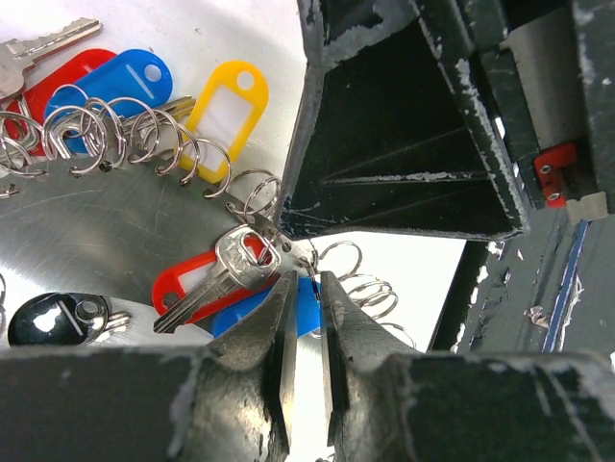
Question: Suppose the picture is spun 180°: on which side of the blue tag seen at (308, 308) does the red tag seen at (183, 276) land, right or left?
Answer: Right.

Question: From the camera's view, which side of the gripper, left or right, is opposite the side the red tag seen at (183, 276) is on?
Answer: Right.

